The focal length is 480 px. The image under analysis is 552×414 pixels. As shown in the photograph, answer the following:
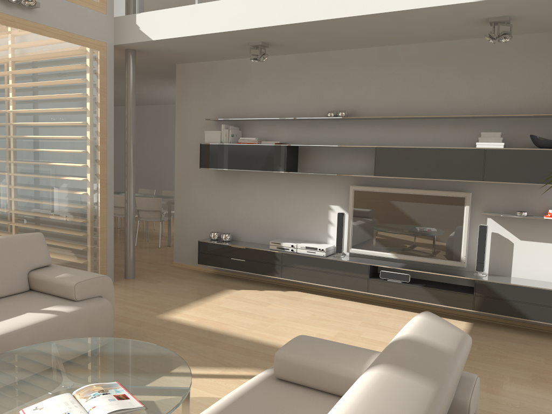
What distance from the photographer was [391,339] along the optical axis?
4.07 m

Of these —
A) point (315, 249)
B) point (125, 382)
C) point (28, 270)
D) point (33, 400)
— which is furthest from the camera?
point (315, 249)

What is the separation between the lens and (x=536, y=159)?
411 cm

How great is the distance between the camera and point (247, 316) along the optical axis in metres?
4.54

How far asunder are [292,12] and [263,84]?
1.50 meters

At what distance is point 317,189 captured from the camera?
544 centimetres

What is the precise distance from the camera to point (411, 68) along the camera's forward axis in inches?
191

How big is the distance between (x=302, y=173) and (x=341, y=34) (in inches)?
57.7

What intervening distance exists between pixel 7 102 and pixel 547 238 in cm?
507

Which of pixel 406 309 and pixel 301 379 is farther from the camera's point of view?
pixel 406 309

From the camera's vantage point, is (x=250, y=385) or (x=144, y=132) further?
(x=144, y=132)

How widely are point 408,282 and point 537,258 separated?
3.87 ft

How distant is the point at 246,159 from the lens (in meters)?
5.52

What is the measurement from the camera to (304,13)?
4191mm

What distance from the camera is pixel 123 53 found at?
227 inches

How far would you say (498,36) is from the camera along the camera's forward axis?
3928mm

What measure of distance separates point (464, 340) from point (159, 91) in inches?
323

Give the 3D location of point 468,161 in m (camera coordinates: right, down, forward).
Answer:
(1.76, -0.41, 4.37)

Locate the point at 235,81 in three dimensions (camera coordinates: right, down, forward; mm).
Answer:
(-494, -1548, 5878)

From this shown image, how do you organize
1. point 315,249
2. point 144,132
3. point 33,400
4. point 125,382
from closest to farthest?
1. point 33,400
2. point 125,382
3. point 315,249
4. point 144,132

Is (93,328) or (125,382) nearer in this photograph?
(125,382)

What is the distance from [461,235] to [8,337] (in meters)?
3.87

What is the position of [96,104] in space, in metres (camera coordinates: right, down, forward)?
(-1.95, -1.11, 5.18)
